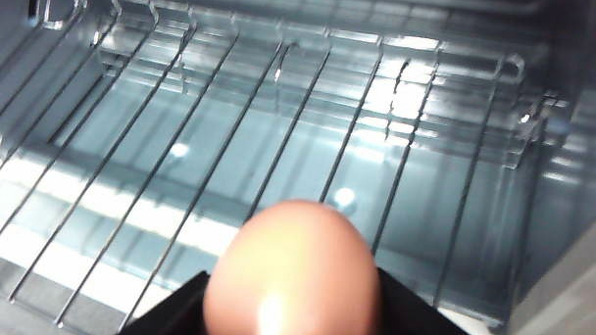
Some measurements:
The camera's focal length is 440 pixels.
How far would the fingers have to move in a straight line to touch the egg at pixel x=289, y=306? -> 38 mm
